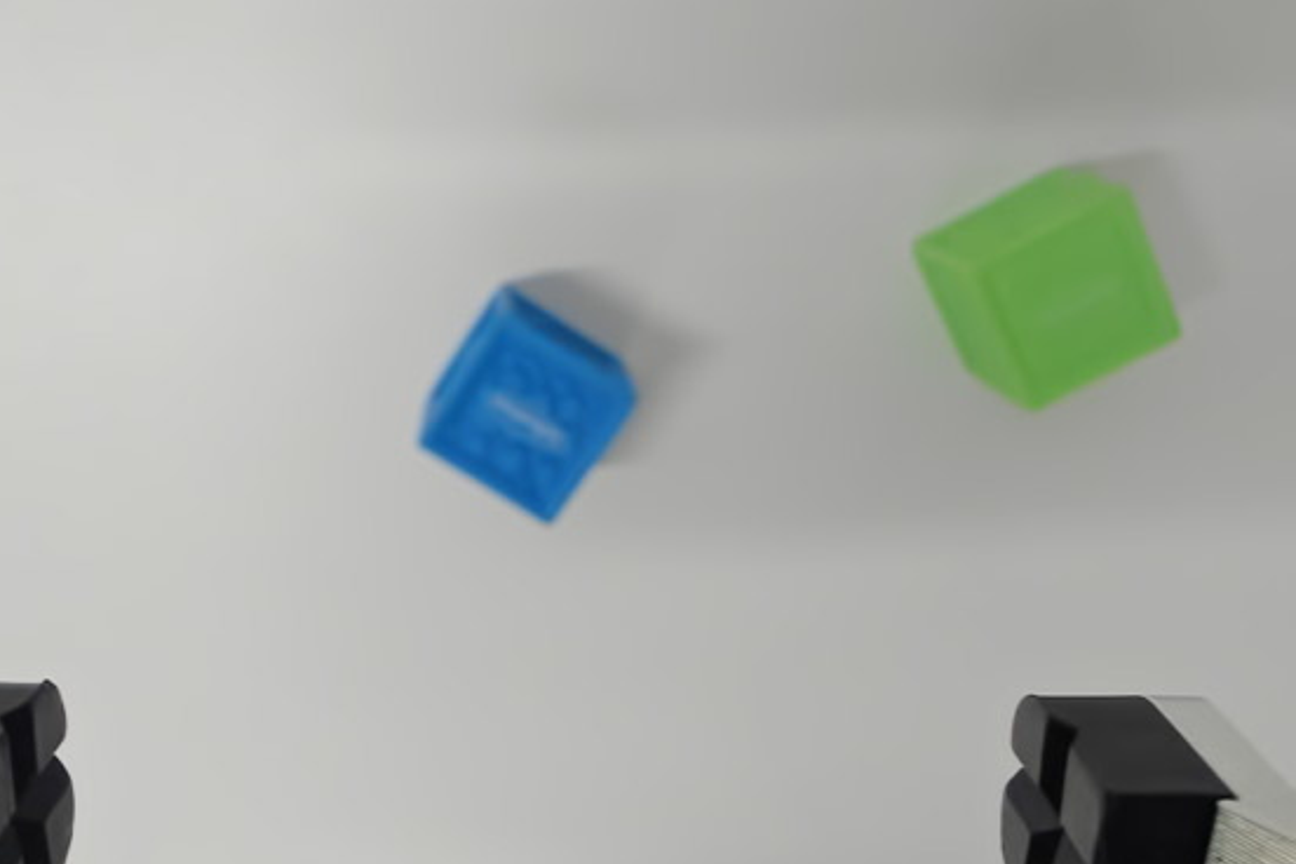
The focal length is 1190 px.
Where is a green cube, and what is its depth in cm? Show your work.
Location: (1048, 285)
Edges: (949, 336), (1149, 237)
Size in pixels = √((1149 - 949)² + (336 - 237)²) = 223 px
True size ≈ 7.3 cm
Distance = focal length · true size / size in pixels = 1190 · 7.3 / 223 = 39.0 cm
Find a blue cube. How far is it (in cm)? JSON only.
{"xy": [529, 405], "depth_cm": 38.7}
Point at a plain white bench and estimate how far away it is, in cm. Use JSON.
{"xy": [149, 193], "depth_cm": 41.3}
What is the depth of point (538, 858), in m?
0.492
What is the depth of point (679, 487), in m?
0.449
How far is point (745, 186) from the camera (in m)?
0.418
